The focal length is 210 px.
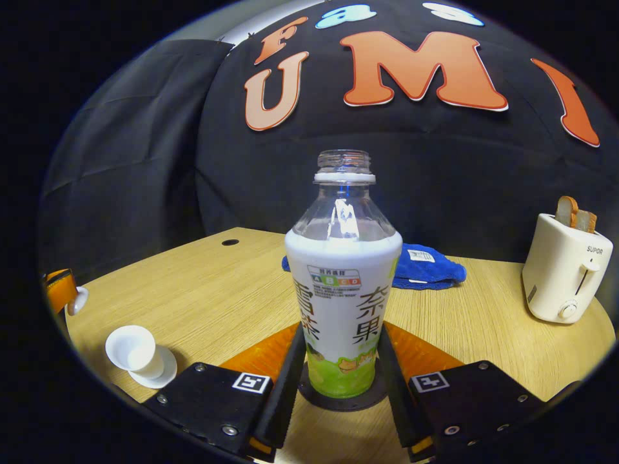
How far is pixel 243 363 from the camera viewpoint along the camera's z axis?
83 millimetres

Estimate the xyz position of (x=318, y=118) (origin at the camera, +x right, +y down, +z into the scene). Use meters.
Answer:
(0.012, -0.307, 0.425)

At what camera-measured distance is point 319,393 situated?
12.5 centimetres

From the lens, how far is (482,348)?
0.483 ft

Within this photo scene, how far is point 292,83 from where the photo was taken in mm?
414

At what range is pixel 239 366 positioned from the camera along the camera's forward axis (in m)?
0.080

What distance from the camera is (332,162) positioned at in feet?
0.306

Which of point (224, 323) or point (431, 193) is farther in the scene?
point (431, 193)

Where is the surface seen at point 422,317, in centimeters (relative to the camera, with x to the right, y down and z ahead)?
(15.4, 13.8, 23.6)

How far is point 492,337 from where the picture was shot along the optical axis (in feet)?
0.518

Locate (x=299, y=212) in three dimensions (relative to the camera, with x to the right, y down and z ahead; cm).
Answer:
(-2.8, -6.0, 55.8)

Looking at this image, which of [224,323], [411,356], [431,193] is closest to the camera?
[411,356]

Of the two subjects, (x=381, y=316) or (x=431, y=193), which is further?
(x=431, y=193)

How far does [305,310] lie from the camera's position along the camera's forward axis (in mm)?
99

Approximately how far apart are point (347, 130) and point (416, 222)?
28.1 cm

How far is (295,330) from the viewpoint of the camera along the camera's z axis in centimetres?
12.4

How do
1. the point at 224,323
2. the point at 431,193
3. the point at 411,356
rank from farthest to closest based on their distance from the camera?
1. the point at 431,193
2. the point at 224,323
3. the point at 411,356

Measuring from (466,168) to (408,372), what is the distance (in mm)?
405

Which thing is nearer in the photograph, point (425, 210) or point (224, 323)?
point (224, 323)

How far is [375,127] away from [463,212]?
0.276 metres

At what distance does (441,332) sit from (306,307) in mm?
225

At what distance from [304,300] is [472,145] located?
1.370ft

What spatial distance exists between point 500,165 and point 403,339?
410mm
